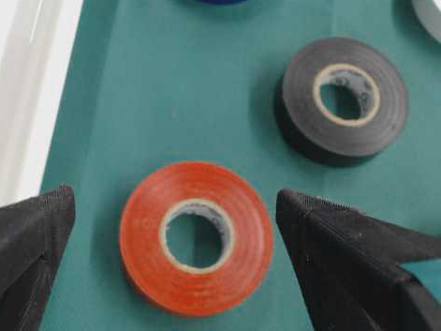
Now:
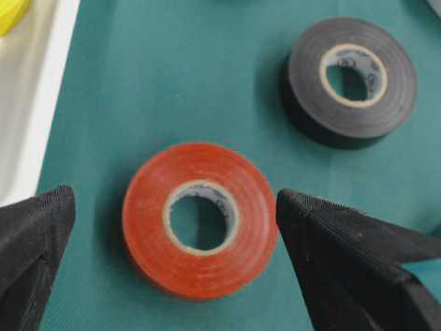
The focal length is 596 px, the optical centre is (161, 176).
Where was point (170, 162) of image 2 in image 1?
[167, 181]
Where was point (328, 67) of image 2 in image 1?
[321, 87]
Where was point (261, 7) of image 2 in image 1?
[256, 28]
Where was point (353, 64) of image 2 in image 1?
[346, 83]
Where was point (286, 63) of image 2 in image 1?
[281, 82]
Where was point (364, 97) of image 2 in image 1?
[357, 116]
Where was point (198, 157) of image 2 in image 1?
[193, 176]
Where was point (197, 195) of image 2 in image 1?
[193, 213]
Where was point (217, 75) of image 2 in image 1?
[213, 95]
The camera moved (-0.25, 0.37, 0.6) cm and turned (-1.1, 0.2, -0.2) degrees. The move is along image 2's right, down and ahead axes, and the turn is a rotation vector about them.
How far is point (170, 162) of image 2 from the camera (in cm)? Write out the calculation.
Match in image 1: (167, 181)
Lens distortion: small
Without the rotation = (167, 181) rotated by (1.1, -0.2, 0.2) degrees = (165, 170)
Parallax in y = 170 - 162 = 8 px, too small to triangulate
Depth by eye ≈ 28.1 cm
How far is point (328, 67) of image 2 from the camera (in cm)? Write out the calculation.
Match in image 1: (321, 87)
Lens distortion: small
Without the rotation = (321, 87) rotated by (1.1, -0.2, 0.2) degrees = (320, 76)
Parallax in y = 76 - 67 = 9 px, too small to triangulate
Depth by eye ≈ 33.2 cm
